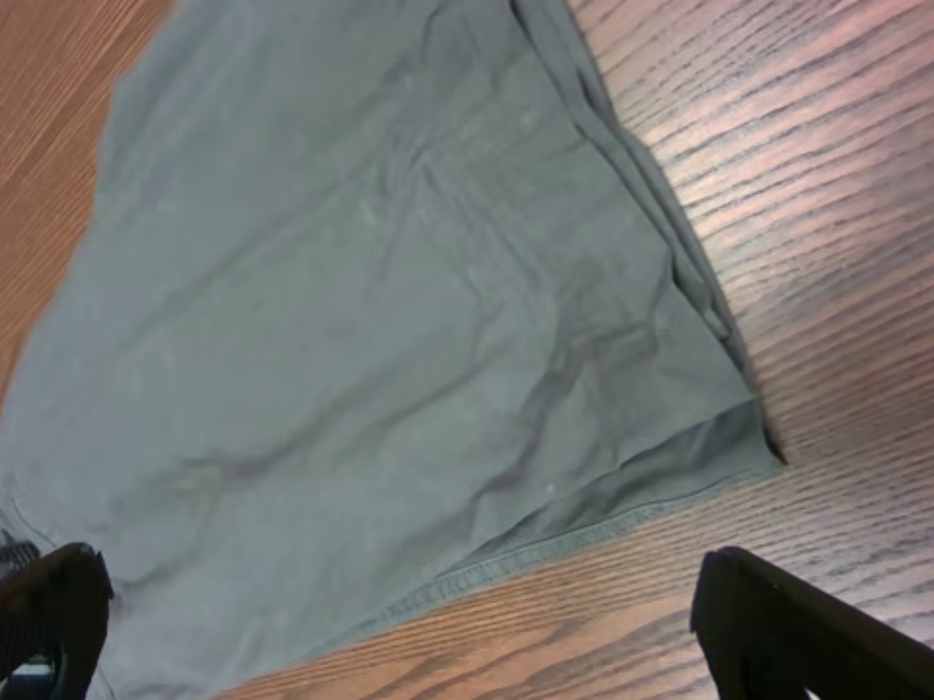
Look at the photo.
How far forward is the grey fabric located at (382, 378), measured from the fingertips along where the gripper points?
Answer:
0.194 m
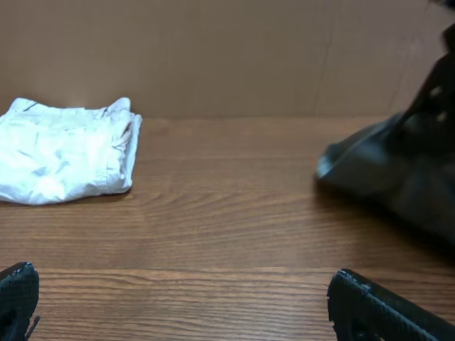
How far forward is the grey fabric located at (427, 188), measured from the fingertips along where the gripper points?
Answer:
0.170 m
